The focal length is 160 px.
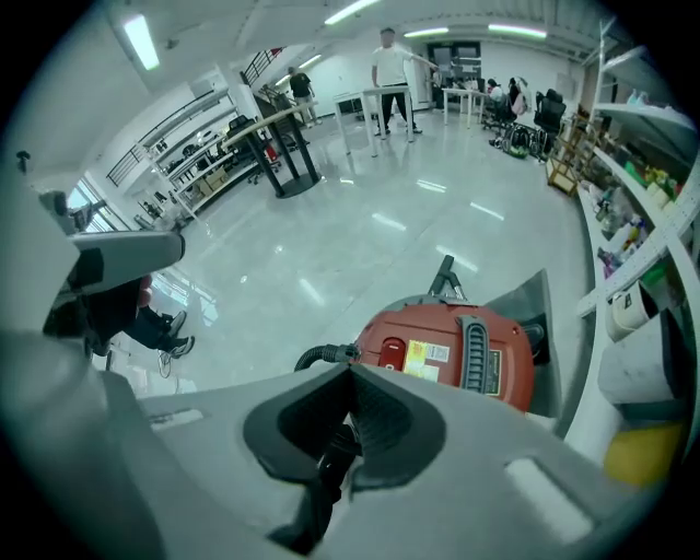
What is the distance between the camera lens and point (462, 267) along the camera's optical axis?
70.9 centimetres

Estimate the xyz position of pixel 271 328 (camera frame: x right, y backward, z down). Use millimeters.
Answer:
(-404, -775, 229)

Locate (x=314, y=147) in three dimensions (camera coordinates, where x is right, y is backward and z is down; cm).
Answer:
(-73.3, -267.7, -267.7)

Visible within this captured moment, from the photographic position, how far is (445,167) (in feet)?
4.134

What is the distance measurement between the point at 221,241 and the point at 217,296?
0.791m

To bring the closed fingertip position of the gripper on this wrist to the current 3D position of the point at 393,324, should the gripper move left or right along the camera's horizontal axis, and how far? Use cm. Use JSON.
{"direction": "right", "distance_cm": 6.9}

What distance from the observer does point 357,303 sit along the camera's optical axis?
0.744 metres

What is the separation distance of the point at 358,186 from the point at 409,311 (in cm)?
139.2

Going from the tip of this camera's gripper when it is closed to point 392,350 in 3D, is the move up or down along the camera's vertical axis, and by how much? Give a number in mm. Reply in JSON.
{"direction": "down", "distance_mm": 41}

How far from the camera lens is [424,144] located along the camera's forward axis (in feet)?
5.550

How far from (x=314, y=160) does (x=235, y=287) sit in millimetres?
2165

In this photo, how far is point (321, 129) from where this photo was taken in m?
3.509

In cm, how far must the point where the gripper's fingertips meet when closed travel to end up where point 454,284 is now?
67.9

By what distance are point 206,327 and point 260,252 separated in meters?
0.663

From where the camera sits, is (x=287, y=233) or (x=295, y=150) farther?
(x=295, y=150)

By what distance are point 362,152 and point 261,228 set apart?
163.6 cm

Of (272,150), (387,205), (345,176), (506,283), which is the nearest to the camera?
(506,283)

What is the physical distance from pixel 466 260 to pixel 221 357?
140.8cm

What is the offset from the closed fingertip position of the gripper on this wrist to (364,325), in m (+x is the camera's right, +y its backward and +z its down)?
(0.061, -0.575, 0.123)

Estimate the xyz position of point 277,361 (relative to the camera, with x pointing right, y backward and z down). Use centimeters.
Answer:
(-34.1, -68.1, 35.7)

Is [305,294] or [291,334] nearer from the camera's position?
[291,334]

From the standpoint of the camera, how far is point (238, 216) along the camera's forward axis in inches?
65.42

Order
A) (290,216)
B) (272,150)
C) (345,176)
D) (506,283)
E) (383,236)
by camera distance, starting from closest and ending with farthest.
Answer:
(506,283), (383,236), (290,216), (345,176), (272,150)

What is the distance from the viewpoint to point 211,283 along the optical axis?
3.659 feet

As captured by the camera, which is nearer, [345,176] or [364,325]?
[364,325]

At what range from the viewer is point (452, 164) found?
1283mm

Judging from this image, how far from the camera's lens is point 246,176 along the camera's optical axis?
2.819 m
